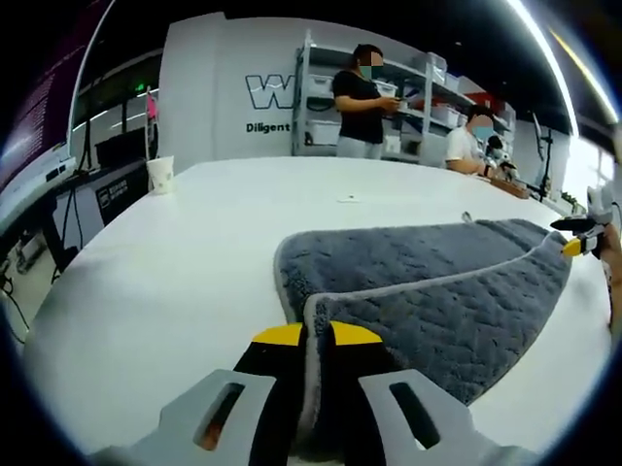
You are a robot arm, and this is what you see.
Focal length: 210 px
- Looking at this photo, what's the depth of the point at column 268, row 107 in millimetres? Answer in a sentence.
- The camera is separated from the point at column 268, row 107 by 2109 millimeters.
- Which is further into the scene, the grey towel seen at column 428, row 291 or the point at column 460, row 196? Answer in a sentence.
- Comparing the grey towel seen at column 428, row 291 with the point at column 460, row 196, the object at greater depth is the point at column 460, row 196.
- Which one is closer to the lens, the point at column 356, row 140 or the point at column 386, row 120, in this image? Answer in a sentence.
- Between the point at column 356, row 140 and the point at column 386, row 120, the lens is nearest to the point at column 356, row 140.
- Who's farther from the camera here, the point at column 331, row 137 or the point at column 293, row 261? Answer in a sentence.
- Comparing the point at column 293, row 261 and the point at column 331, row 137, the more distant object is the point at column 331, row 137.
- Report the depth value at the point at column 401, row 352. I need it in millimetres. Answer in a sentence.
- The point at column 401, row 352 is at a depth of 105 millimeters.
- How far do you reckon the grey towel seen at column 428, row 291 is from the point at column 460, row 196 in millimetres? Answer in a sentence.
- Between the grey towel seen at column 428, row 291 and the point at column 460, row 196, the distance is 490 millimeters.
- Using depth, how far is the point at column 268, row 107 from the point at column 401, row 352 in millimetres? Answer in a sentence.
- From the point at column 268, row 107 to the point at column 401, row 352 it is 2629 millimeters.
